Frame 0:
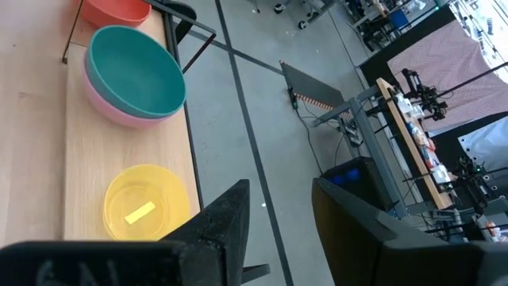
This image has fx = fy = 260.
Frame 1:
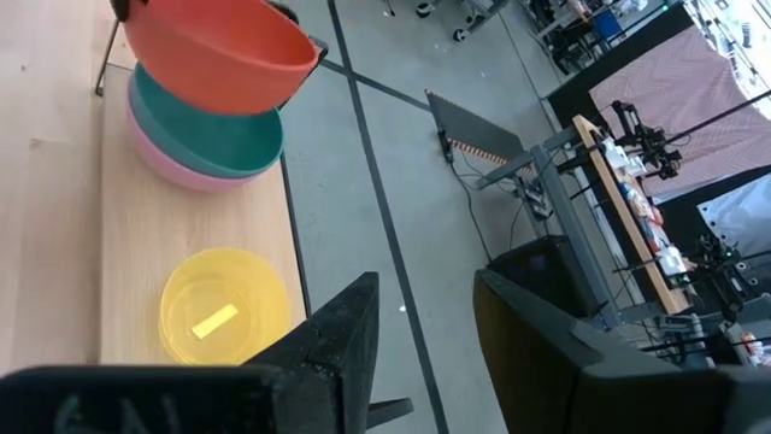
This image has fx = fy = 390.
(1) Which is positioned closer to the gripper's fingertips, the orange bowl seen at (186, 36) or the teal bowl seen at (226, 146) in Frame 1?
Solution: The orange bowl
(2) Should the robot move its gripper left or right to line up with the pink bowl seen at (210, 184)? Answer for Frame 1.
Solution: Left
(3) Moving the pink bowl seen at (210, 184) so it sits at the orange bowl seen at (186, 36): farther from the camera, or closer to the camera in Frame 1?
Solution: Closer
